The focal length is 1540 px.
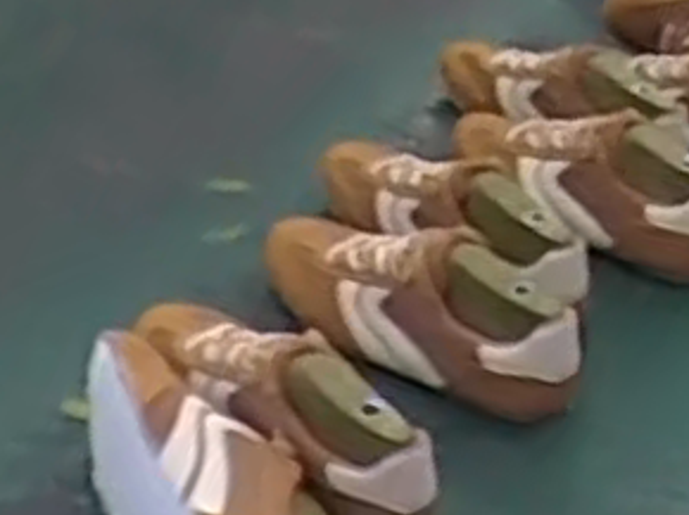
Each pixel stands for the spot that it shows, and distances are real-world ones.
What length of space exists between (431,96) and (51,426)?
1.665ft

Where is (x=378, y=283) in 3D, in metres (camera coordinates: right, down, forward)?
(0.022, 0.017, 0.990)

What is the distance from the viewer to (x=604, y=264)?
1.071 metres

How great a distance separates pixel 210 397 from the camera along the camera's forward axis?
89.3 cm

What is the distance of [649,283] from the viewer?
107.1 cm

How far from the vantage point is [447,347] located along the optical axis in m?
0.963

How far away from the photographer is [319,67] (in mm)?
1337

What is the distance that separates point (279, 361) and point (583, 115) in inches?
15.15

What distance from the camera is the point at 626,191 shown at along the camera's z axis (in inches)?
42.74

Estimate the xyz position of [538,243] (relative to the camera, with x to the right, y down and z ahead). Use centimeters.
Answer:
(12.7, -0.9, 100.4)

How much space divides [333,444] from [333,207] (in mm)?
306

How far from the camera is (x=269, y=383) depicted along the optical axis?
879mm

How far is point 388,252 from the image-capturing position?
1.007 m

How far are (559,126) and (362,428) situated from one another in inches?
14.36

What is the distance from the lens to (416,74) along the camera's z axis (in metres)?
1.334

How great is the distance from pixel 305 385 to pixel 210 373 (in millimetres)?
79

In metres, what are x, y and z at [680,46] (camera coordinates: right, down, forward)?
(0.287, -0.181, 1.304)
